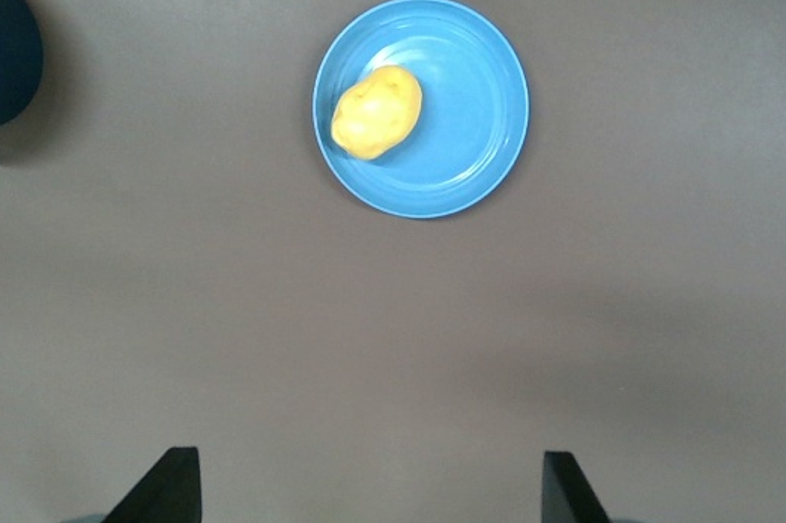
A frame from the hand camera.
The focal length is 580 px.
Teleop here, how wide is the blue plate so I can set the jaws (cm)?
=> 19.9
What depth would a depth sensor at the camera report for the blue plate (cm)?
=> 55.5
